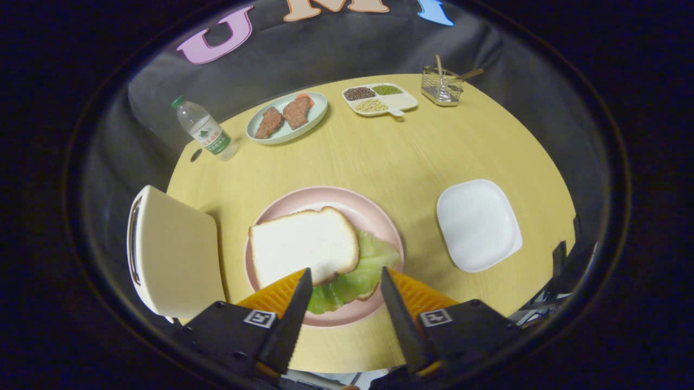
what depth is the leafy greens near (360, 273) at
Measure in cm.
Roughly 18.4 cm from the viewpoint.
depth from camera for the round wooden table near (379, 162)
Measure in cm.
Somewhere near 28.9 cm.
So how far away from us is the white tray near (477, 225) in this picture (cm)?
I'd estimate 20.8 cm.
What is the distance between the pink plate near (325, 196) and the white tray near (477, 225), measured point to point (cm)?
22.5 cm
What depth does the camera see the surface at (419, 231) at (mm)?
Approximately 226 mm.
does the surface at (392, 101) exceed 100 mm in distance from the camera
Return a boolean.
true
